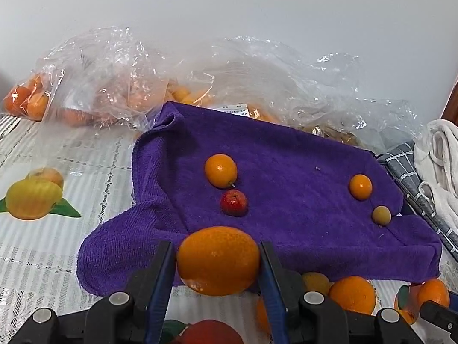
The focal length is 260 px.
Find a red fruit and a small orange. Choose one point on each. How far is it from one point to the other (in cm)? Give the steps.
Red fruit: at (233, 202), depth: about 22.7 cm
Small orange: at (221, 170), depth: about 24.6 cm
Offset in the image plane: about 2.9 cm
Depth offset = 24.6 - 22.7 = 1.9 cm
Straight-line distance = sqrt(offset in the image plane^2 + depth offset^2) = sqrt(2.9^2 + 1.9^2) = 3.5 cm
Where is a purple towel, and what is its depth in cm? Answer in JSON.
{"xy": [288, 185], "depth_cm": 29.7}
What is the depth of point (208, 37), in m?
0.366
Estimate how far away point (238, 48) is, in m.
0.357
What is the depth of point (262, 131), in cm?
34.0
